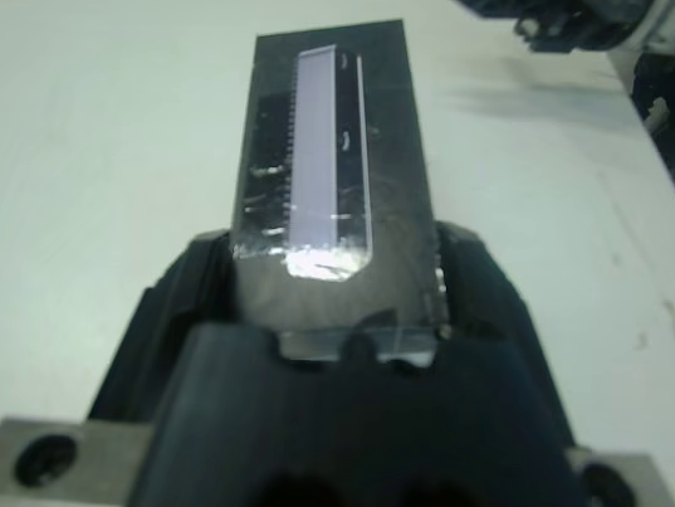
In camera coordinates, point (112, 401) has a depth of 0.060 m.
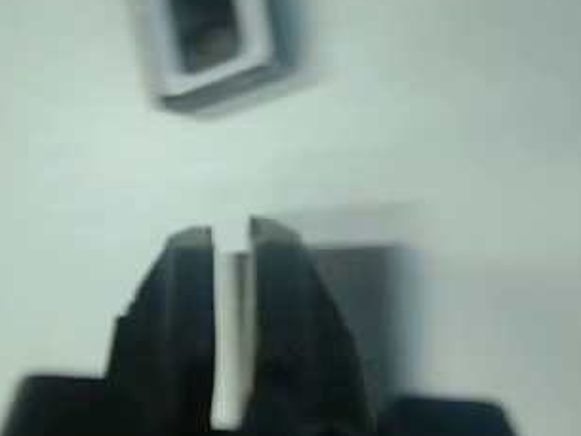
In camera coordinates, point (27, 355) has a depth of 0.262 m.
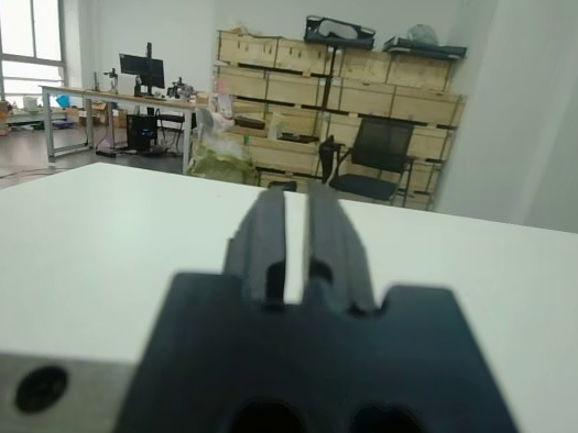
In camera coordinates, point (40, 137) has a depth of 4.295 m.
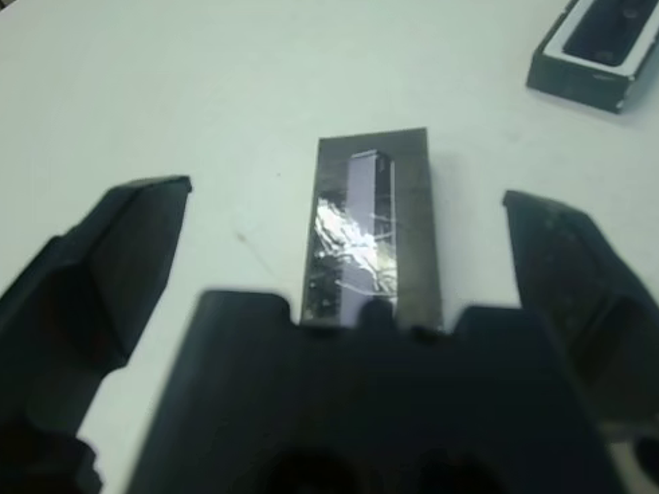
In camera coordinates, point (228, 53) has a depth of 0.296 m.
